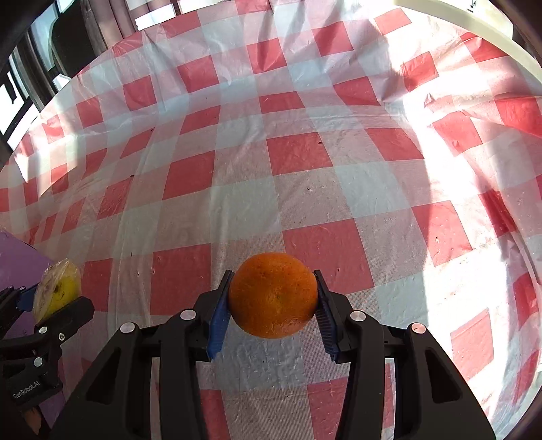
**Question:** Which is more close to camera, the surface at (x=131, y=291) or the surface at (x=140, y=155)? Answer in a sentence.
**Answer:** It's the surface at (x=131, y=291).

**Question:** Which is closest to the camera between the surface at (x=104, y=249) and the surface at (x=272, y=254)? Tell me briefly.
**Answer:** Looks like the surface at (x=272, y=254).

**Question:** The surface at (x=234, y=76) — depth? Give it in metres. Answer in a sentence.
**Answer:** It's 0.269 m away.

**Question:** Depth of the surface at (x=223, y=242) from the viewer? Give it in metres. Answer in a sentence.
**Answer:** Its depth is about 0.159 m.

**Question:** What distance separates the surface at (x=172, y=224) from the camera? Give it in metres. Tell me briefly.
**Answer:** About 0.173 m from the camera.

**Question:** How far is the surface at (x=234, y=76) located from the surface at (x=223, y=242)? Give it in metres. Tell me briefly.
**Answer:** Roughly 0.277 m in a straight line.

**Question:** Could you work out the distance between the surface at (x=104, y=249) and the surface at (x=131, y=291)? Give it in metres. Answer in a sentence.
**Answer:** They're about 0.071 m apart.

